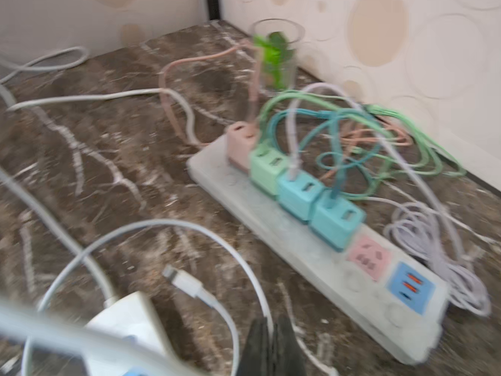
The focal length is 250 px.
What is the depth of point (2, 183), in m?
0.314
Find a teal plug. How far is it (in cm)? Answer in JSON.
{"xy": [337, 216], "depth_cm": 21.9}
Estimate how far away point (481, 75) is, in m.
0.329
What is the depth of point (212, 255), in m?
0.272
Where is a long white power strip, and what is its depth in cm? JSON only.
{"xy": [372, 280], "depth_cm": 23.5}
